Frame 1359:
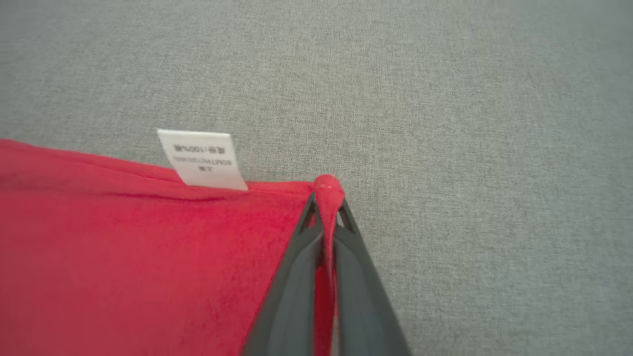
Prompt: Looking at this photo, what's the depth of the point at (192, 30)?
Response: It's about 7.1 inches away.

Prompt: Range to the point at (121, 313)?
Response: 4.6 inches from the camera.

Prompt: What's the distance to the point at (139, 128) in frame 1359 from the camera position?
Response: Its depth is about 5.8 inches.

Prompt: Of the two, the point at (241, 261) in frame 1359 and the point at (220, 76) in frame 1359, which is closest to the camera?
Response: The point at (241, 261) in frame 1359.

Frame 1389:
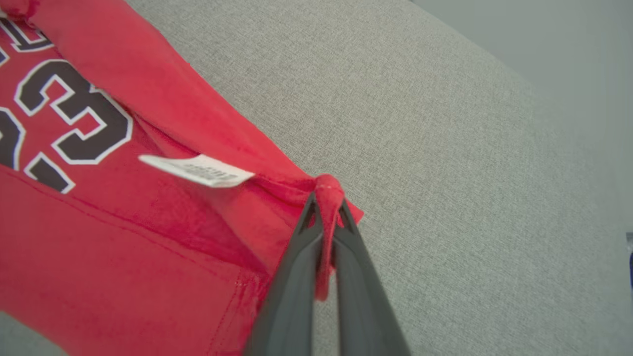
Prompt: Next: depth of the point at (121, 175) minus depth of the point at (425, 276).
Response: Depth difference is -1.0 inches.

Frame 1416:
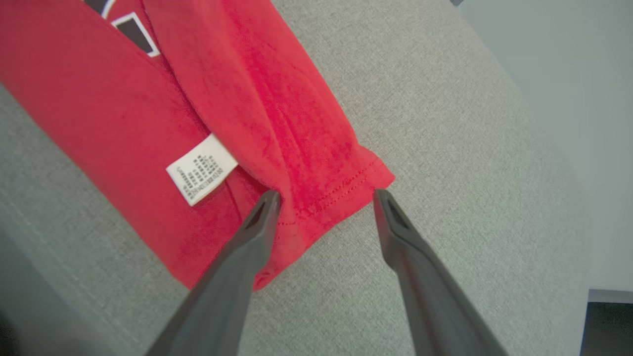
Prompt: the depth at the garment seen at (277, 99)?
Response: 5.7 inches.

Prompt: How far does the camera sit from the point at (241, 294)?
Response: It's roughly 2.7 inches from the lens.

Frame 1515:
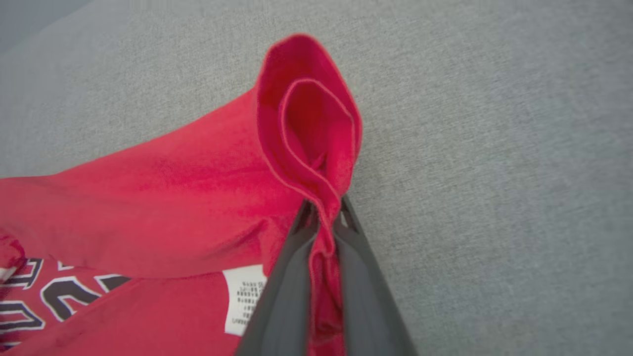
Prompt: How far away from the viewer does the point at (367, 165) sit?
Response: Close to 5.5 inches.

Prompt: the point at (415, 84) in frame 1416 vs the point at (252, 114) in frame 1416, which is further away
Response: The point at (415, 84) in frame 1416.

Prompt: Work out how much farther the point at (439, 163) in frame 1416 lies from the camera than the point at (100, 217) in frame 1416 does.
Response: Looks like 3.0 inches.

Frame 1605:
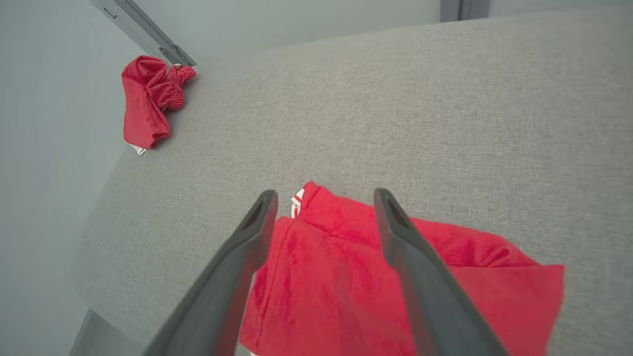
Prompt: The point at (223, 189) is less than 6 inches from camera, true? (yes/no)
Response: no

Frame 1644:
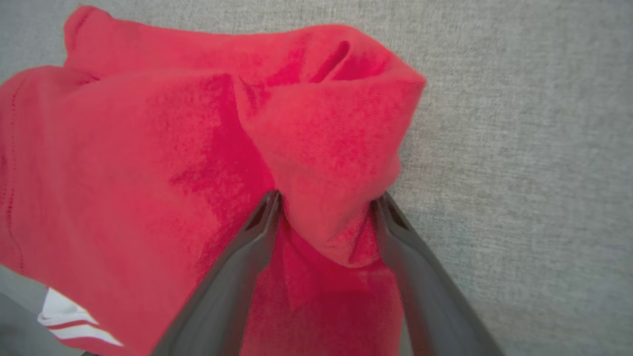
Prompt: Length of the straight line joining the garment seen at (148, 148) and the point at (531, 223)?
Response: Around 5.9 inches, point to point.

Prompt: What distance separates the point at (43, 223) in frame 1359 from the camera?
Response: Its depth is about 5.0 inches.

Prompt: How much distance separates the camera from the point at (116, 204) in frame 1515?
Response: It's 5.9 inches away.

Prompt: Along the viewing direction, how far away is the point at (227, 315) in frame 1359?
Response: 4.5 inches, roughly.

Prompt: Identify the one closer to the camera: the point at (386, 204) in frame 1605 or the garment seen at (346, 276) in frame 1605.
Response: The point at (386, 204) in frame 1605 sits closer.

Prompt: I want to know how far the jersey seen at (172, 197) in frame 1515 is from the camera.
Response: Somewhere near 5.8 inches.

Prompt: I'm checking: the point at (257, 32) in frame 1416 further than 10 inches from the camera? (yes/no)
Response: no

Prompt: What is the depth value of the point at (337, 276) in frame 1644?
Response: Around 3.8 inches.

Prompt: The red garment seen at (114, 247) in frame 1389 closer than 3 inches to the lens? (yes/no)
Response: no

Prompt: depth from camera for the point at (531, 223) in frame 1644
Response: I'd say 3.4 inches.

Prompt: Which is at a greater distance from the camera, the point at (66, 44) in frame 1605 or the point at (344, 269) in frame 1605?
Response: The point at (66, 44) in frame 1605, it's more distant.

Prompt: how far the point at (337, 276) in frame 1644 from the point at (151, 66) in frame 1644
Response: 5.1 inches or so.

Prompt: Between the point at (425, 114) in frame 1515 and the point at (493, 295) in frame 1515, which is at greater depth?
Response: The point at (425, 114) in frame 1515 is deeper.

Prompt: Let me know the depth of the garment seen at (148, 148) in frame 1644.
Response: 3.9 inches, roughly.

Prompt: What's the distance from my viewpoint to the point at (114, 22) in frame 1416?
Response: Maybe 5.2 inches.

